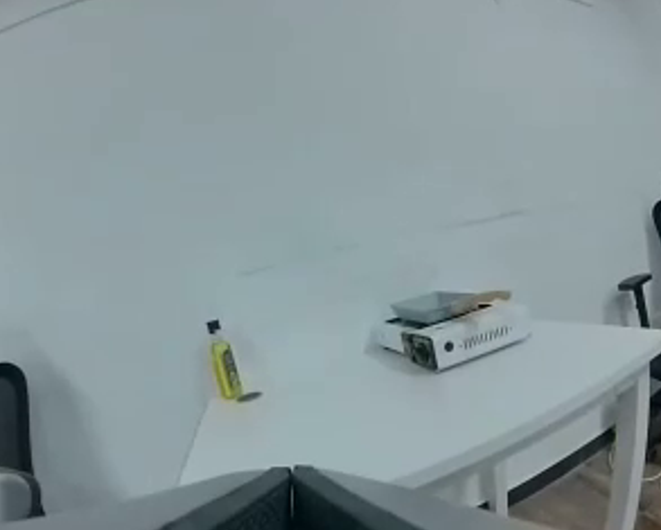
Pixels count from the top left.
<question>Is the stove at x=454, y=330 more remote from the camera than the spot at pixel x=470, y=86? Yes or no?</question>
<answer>no</answer>
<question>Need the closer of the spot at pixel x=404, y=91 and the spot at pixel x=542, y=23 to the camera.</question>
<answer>spot at pixel x=404, y=91</answer>
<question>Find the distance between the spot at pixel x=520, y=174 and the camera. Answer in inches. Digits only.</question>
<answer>47.0</answer>
